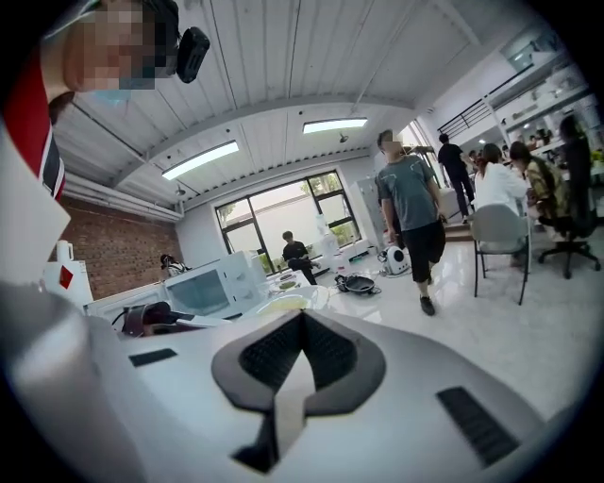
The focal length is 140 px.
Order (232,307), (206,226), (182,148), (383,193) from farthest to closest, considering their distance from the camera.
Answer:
(206,226) → (182,148) → (383,193) → (232,307)

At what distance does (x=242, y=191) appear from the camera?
3100 millimetres

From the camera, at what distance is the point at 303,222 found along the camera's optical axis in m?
3.461

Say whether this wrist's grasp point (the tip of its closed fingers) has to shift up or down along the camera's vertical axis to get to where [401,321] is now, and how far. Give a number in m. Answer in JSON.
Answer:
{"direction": "down", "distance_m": 0.619}

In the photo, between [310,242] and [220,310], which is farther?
[310,242]

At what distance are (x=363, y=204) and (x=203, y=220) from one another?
370.1 cm

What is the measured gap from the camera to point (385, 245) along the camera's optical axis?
2796mm

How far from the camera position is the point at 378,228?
2.891 m

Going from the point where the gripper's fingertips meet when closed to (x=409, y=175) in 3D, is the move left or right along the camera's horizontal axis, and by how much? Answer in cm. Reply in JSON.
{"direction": "right", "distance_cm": 84.3}

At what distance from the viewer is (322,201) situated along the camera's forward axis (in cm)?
353.0

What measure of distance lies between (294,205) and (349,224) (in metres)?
1.486

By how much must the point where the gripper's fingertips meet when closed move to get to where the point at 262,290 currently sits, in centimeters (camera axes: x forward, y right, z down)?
(43.2, -15.3, 15.4)

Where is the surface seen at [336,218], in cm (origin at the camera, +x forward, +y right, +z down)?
(355.4, 85.3, -51.1)

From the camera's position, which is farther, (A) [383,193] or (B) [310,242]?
(B) [310,242]

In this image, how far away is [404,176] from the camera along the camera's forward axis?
93.5 cm

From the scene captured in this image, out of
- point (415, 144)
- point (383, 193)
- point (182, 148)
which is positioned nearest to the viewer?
point (383, 193)

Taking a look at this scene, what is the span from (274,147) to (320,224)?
69.66 inches

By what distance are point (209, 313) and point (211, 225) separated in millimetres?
3098

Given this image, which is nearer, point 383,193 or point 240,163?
point 383,193

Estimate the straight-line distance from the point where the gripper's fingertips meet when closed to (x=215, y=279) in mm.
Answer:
761

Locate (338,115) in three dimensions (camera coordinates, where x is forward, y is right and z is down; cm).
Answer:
(192.8, 59.7, -207.7)

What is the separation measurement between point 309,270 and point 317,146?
2580 millimetres

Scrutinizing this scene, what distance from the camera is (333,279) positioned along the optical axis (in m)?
2.469

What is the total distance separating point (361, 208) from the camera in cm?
306.9

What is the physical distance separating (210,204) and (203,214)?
1.007ft

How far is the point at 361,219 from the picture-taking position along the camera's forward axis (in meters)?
3.211

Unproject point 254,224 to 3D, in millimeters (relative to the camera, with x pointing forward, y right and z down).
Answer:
(3318, -1170, -346)
